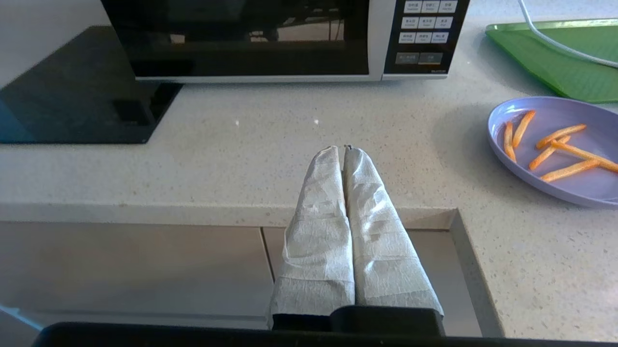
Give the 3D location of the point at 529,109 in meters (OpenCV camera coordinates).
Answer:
(0.300, -0.090, 0.421)

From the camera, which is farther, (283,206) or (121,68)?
(121,68)

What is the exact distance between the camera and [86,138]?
1.384 ft

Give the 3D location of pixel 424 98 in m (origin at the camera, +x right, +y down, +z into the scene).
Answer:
(0.158, -0.107, 0.431)

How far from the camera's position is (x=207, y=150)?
0.387 m

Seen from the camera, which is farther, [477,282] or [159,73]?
[159,73]

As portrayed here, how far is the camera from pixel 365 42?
0.435 meters

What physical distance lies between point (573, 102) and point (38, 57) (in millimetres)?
930

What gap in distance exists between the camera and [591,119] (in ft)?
1.318

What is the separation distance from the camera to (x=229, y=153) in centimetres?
38.2

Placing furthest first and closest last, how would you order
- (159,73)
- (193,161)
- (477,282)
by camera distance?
(159,73) → (193,161) → (477,282)

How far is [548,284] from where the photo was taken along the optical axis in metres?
0.262

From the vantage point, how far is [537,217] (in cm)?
30.4

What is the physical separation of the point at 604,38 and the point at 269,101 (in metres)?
0.629

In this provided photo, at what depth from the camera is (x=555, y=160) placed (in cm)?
35.9

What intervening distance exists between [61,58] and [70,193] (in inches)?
15.61

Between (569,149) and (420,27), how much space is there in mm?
239

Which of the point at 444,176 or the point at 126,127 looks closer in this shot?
the point at 444,176

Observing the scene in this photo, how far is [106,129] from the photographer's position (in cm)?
43.0

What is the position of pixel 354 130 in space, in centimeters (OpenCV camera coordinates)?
(5.5, -5.6, 39.4)

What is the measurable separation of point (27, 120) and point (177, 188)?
0.312 m

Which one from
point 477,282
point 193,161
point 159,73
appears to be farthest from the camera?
point 159,73

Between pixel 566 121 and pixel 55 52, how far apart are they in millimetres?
894
